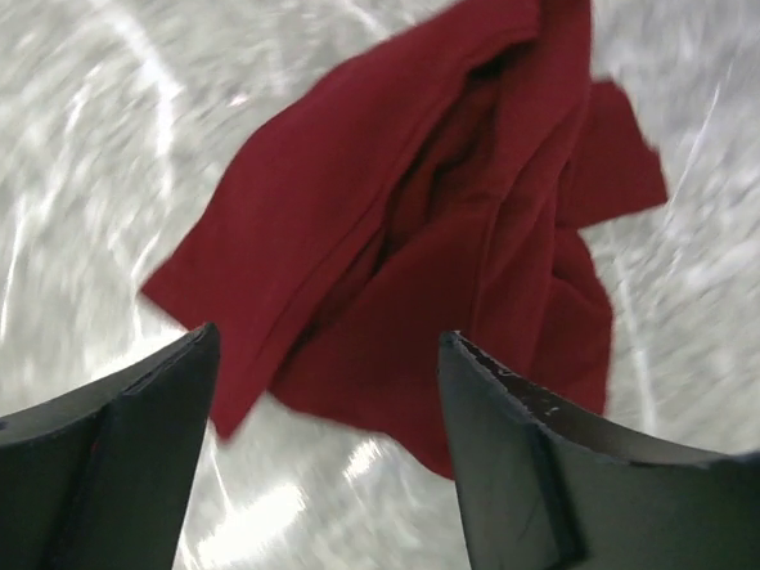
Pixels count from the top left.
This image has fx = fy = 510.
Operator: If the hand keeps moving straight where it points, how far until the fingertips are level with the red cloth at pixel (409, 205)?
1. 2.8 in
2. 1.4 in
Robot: 1. 2.8 in
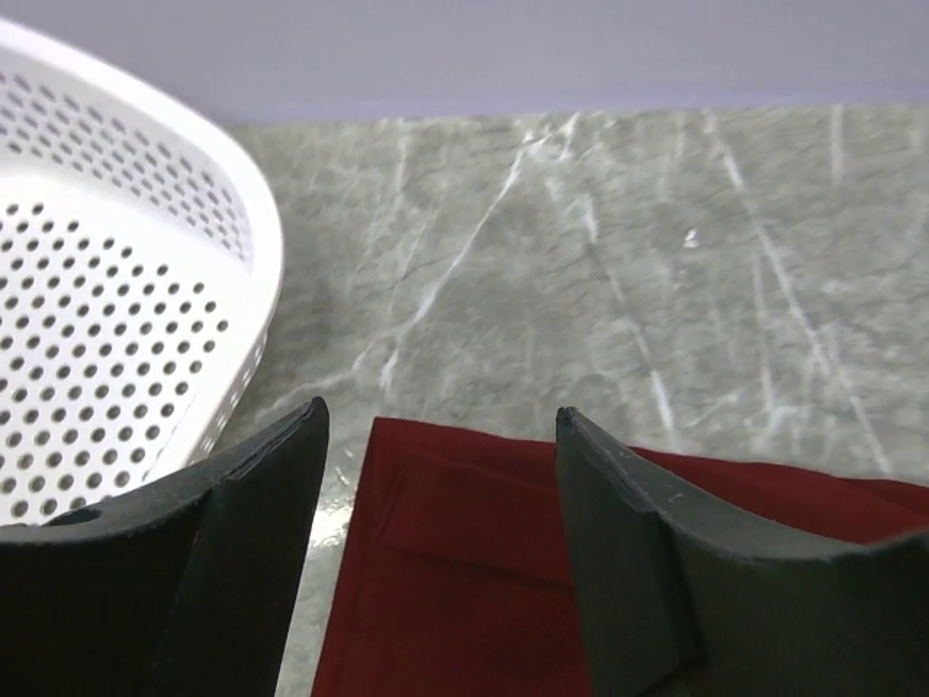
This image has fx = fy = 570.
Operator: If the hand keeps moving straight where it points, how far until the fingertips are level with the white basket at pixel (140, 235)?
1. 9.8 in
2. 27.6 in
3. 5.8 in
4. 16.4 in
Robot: 3. 5.8 in
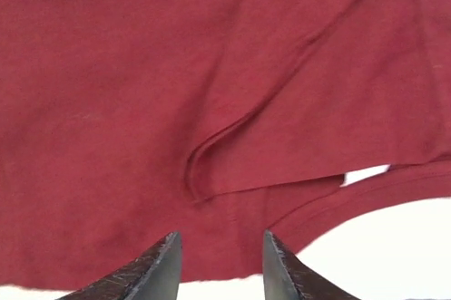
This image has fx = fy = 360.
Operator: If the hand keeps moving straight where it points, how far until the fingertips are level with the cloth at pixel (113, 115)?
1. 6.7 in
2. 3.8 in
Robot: 2. 3.8 in
